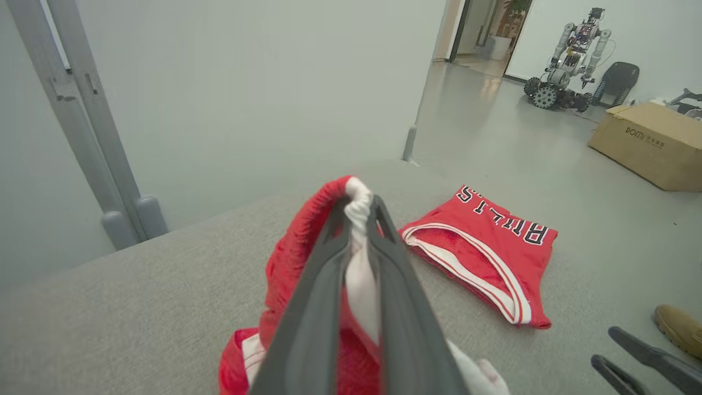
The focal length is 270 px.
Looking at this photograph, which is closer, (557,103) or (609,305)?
(609,305)

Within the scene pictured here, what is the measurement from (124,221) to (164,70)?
0.318 m

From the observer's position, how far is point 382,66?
0.845 m

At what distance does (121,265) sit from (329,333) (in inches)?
14.19

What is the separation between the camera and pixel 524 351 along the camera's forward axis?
278mm

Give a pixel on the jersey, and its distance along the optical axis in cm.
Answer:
(484, 248), 35.2 cm

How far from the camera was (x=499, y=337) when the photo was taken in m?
0.285

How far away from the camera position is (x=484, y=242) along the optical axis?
1.190 feet

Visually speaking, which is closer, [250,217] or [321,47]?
[250,217]

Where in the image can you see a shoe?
(680, 325)

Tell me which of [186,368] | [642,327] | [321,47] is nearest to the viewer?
[186,368]

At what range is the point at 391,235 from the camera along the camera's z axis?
86 millimetres

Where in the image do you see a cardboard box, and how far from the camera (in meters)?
(649, 143), 1.504 meters

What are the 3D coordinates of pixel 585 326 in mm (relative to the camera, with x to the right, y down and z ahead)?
(282, 156, 316)

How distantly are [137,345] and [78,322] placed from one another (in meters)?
0.072

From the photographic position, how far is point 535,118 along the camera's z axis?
227.9 cm

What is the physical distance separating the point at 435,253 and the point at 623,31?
370.1 centimetres

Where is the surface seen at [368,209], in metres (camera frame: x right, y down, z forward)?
(0.006, 0.004, 0.095)

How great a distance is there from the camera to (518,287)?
31.4cm

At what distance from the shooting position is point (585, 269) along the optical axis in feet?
1.299
